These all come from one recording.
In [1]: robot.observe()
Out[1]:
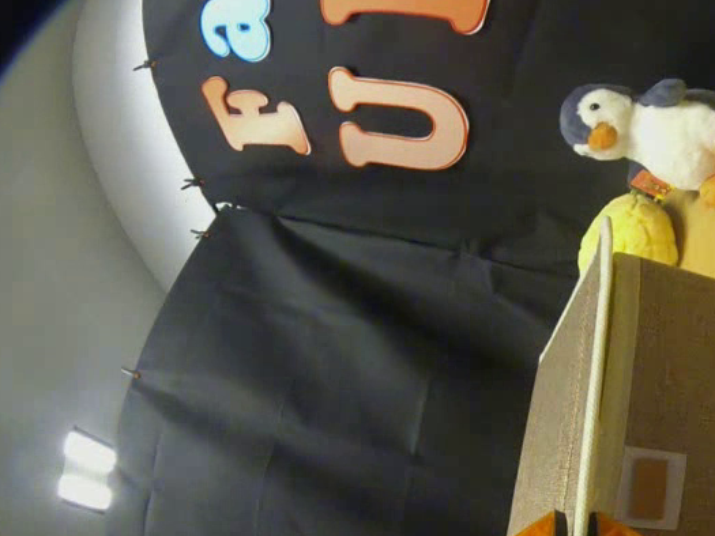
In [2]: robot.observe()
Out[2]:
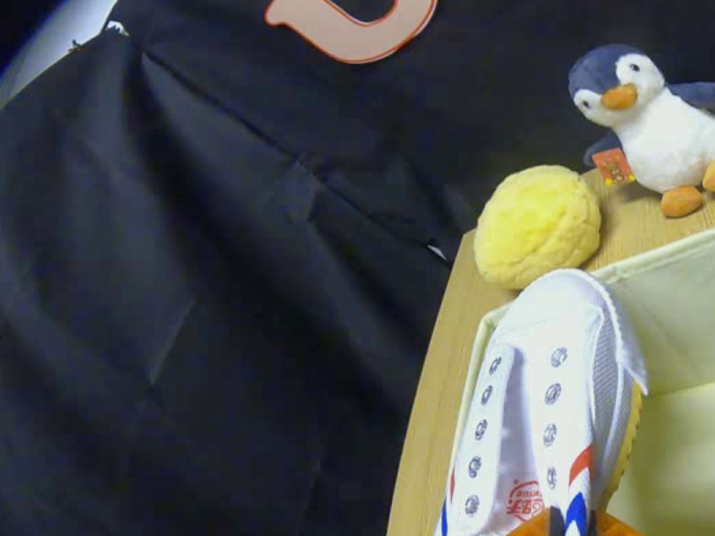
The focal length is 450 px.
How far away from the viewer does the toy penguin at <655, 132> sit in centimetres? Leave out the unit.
35.8
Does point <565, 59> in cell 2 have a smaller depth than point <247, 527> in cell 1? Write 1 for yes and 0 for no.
1
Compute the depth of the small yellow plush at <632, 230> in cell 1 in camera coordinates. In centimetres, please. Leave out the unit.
44.2
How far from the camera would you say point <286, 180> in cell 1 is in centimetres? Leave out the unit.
127.1
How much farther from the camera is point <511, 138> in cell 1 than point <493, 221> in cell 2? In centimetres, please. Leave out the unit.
31.8
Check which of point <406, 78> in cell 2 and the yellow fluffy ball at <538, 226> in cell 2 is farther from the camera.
point <406, 78> in cell 2
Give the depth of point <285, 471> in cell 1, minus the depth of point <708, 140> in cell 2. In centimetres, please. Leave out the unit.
64.3
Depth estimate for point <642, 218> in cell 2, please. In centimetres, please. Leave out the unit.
42.5
